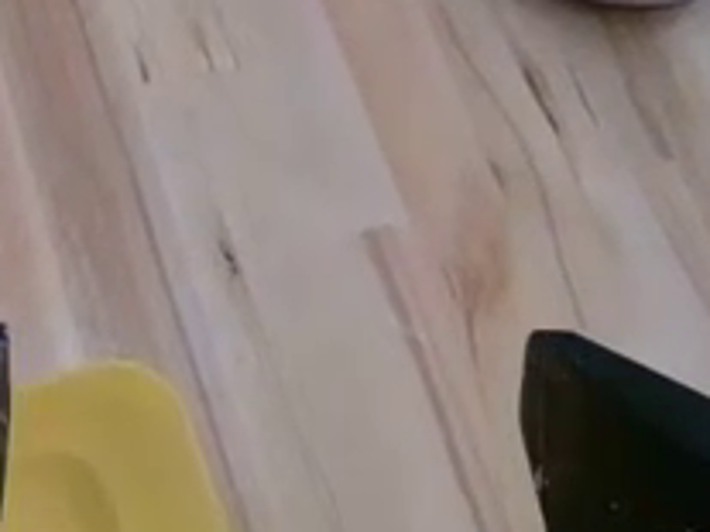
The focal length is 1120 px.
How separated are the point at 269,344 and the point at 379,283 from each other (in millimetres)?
50

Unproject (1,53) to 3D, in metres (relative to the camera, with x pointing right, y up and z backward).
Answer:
(-0.123, 0.074, -0.371)

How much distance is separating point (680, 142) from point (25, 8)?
0.275 metres

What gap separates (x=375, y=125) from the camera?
427 mm

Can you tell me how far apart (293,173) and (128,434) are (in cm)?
11.5

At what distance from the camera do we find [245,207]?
391 millimetres

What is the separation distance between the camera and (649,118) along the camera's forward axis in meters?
0.487

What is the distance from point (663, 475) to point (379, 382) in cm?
30.4

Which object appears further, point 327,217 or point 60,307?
point 327,217

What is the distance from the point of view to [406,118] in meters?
0.434

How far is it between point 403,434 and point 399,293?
0.165 feet

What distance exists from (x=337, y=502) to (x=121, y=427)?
0.075 m

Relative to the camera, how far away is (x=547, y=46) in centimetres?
47.8

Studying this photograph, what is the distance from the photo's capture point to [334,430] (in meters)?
0.377

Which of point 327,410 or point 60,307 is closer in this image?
point 60,307

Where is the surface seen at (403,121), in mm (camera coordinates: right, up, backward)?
(17, 55, -433)

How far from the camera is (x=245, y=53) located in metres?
0.413

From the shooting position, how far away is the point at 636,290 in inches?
17.76

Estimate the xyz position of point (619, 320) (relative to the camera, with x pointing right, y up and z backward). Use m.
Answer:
(0.096, -0.020, -0.442)

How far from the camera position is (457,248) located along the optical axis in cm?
42.3
